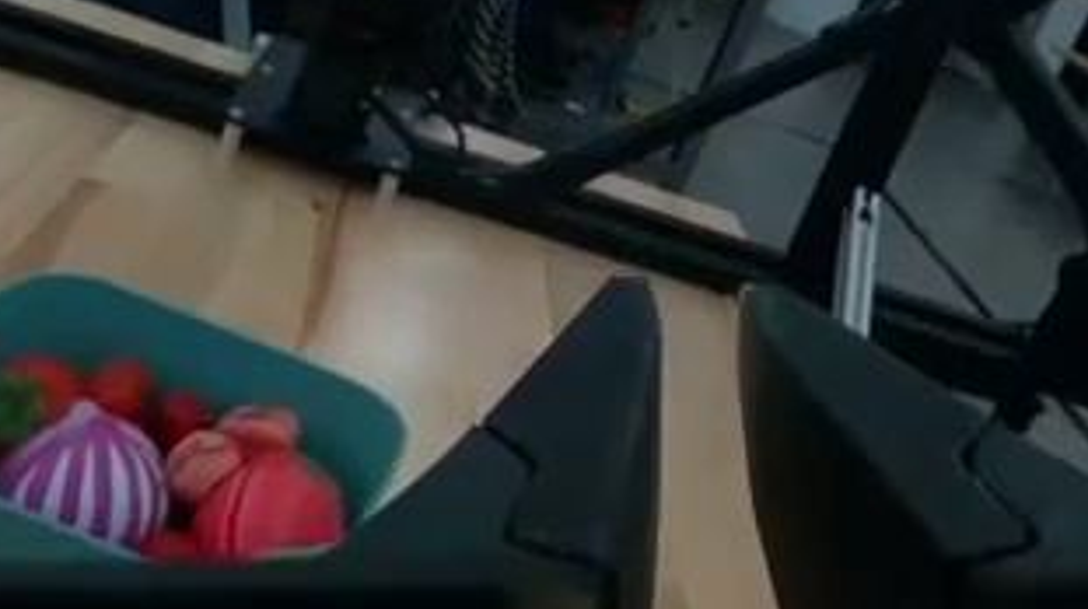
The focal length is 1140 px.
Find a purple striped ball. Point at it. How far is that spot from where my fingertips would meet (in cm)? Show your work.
Where the fingertips would meet: at (700, 346), depth ≈ 11.0 cm
Purple striped ball: at (78, 474), depth ≈ 36.3 cm
Forward = object depth - fingertip depth = 36.3 - 11.0 = 25.3 cm
Right of the fingertips ≈ -17.6 cm
Down from the fingertips ≈ 8.6 cm
Total distance = √(forward² + right² + down²) = √(25.3² + (-17.6)² + 8.6²) = 32.0 cm
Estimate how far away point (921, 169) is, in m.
4.07
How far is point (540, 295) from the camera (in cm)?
71.6
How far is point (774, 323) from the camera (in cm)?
9.5
